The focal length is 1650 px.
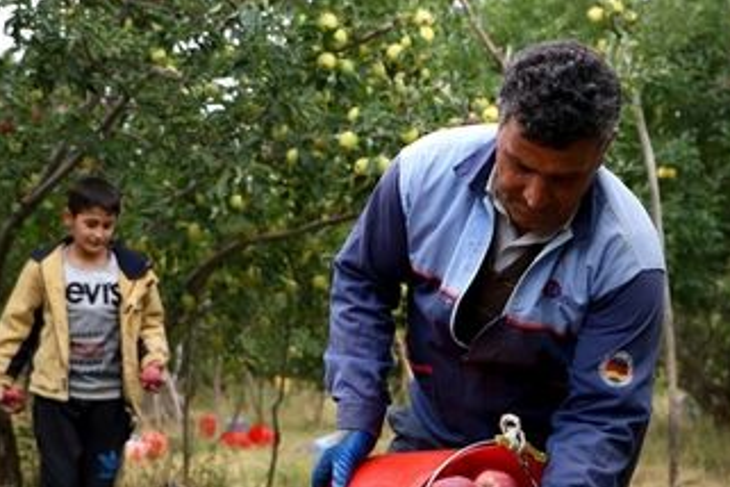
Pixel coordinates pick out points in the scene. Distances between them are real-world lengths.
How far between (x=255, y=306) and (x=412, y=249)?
6.18 metres

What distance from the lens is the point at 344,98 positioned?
722 centimetres

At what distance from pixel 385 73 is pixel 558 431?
4421 millimetres

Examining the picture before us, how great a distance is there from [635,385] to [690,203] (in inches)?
418

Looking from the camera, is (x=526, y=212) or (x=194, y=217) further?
(x=194, y=217)

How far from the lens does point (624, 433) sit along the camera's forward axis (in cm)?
309

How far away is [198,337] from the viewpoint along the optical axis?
10.5 m

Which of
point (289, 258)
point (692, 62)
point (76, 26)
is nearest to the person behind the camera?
point (76, 26)

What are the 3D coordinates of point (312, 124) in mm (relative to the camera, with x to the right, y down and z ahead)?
(-222, -506, 6997)

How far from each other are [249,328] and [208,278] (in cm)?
134

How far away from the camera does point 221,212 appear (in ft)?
23.2

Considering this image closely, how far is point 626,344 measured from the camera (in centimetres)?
312

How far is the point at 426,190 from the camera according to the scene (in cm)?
328

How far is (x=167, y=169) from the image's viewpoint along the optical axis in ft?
24.0

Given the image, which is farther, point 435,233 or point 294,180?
point 294,180

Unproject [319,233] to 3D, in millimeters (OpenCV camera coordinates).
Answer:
(-238, -54, 8632)

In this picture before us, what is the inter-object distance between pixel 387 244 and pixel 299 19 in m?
3.46

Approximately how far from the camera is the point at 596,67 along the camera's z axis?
2.96m

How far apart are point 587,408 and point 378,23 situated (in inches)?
172

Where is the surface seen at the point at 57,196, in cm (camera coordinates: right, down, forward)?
(-156, -24, 837)

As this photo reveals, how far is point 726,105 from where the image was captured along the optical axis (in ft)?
47.4

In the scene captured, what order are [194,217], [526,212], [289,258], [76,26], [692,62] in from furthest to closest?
[692,62] → [289,258] → [194,217] → [76,26] → [526,212]

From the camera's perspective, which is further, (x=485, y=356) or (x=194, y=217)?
(x=194, y=217)
